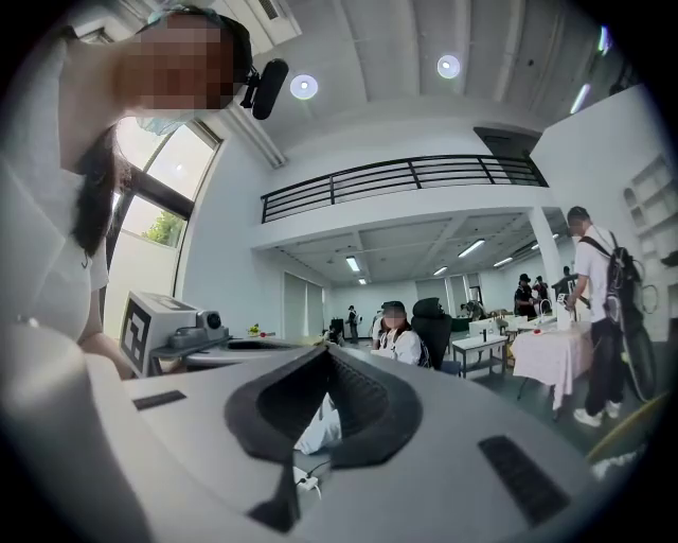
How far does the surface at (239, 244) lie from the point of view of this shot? It's about 2.58 m away.
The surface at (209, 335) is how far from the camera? It's roughly 0.13 m from the lens.
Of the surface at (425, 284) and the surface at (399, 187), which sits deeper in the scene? the surface at (425, 284)
